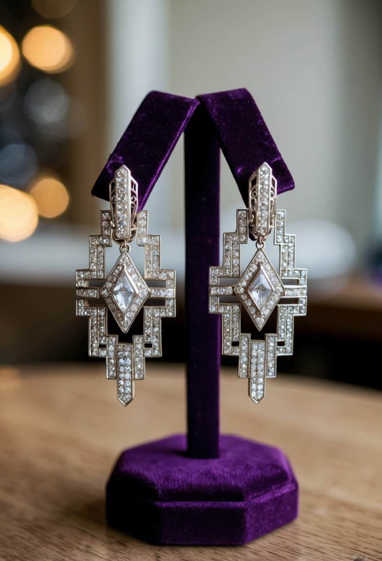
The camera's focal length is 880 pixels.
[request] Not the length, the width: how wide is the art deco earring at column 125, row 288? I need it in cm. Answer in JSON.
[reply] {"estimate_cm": 2.4}
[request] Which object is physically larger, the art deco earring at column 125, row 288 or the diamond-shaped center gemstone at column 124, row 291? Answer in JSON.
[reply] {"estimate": "art deco earring"}
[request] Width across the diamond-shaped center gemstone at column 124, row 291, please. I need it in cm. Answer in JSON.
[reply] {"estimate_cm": 0.6}
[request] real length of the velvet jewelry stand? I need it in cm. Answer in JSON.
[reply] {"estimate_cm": 11.6}
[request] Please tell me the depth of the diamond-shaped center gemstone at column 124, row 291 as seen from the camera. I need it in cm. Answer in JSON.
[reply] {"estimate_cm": 22.3}
